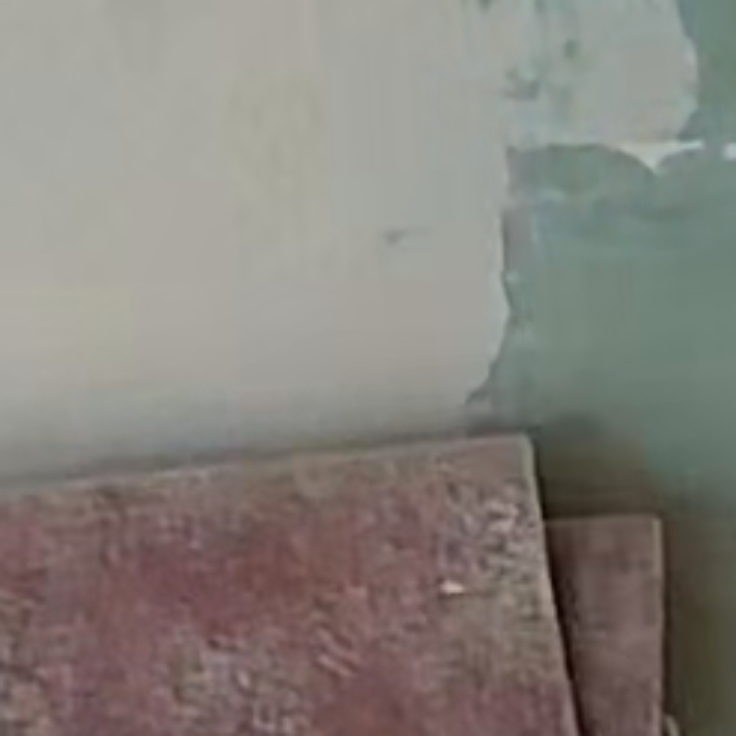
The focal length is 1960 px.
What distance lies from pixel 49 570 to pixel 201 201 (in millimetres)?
43

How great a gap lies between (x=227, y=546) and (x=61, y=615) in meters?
0.021

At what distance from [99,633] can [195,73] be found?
6.1 centimetres

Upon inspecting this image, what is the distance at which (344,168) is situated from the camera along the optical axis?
202 millimetres

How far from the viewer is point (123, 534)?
208mm

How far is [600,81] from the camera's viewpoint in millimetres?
194

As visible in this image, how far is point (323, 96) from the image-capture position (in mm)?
198

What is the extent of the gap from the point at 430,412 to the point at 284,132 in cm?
3.7

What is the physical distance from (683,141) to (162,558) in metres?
0.069

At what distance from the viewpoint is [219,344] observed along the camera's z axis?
21.5 centimetres

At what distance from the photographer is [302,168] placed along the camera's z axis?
0.666 ft

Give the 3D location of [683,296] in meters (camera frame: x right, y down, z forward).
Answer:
(0.033, -0.007, 0.209)

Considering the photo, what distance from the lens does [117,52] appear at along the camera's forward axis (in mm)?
197

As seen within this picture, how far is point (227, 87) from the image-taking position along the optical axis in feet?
0.653

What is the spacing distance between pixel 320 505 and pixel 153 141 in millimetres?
41

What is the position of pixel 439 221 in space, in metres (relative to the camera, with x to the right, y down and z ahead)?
(0.007, -0.015, 0.205)

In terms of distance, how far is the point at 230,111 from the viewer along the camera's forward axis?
20.0 centimetres

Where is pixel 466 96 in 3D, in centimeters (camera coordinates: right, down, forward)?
(1.0, -2.6, 19.6)
